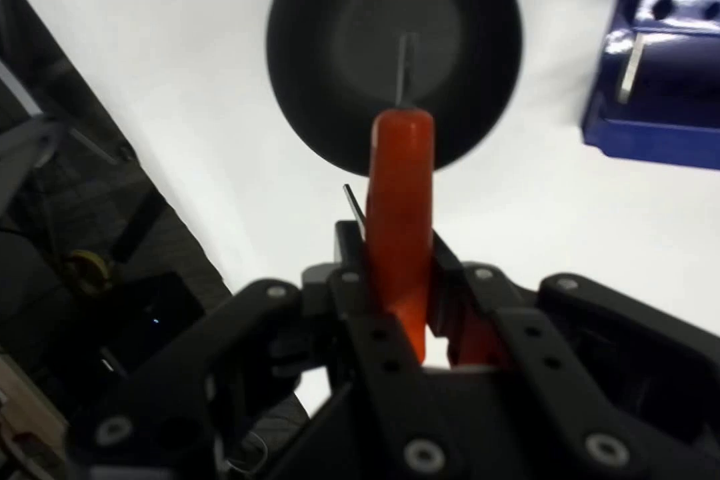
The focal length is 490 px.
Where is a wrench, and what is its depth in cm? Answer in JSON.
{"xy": [403, 176], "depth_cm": 14.5}
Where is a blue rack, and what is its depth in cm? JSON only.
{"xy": [683, 87], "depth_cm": 33.9}
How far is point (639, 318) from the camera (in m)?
0.10
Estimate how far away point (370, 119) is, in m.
0.43
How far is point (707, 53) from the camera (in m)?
0.32
